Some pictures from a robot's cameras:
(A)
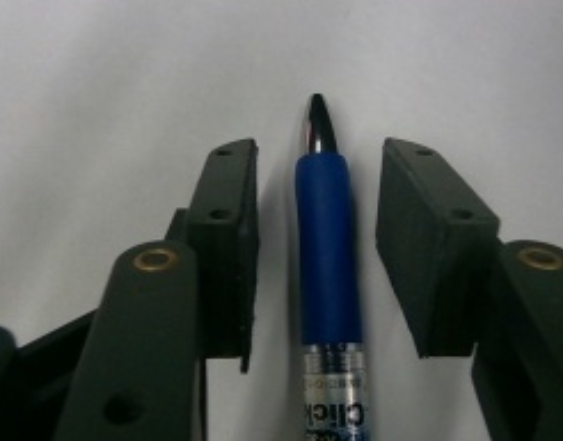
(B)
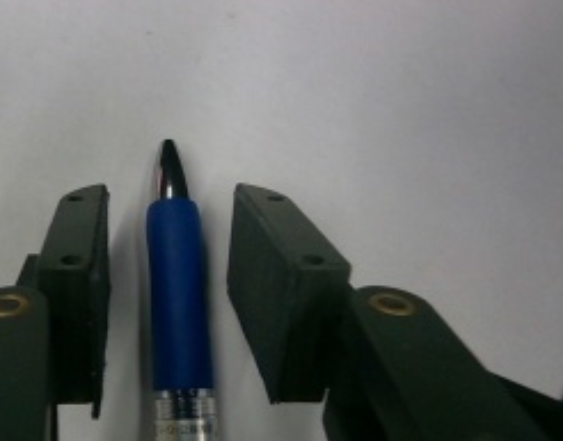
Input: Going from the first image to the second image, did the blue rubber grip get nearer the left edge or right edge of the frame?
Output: Left edge.
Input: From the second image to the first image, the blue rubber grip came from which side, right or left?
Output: Left.
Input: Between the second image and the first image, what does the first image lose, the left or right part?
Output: Right.
